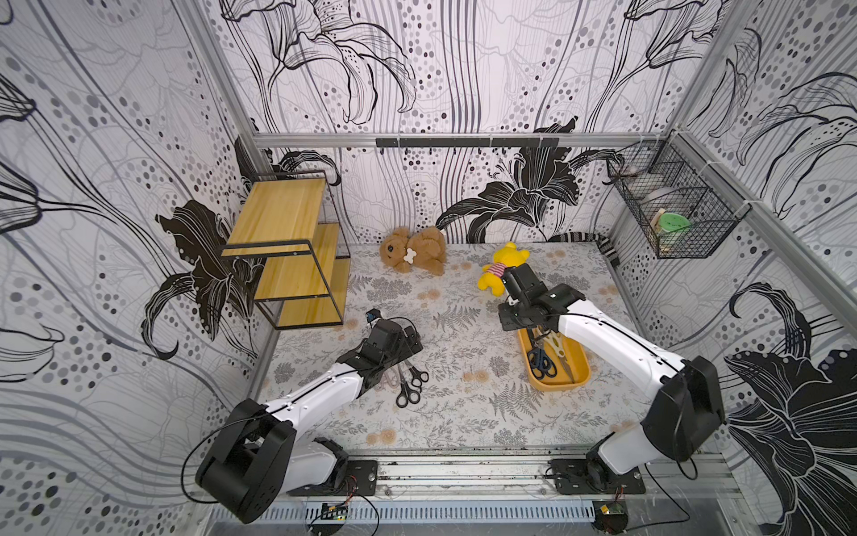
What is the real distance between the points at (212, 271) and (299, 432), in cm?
52.3
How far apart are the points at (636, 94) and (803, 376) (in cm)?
73.4
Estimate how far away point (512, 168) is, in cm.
103.9
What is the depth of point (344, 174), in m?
1.04
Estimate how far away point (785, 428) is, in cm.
63.3
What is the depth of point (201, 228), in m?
0.76
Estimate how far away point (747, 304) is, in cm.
72.2
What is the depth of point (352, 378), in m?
0.59
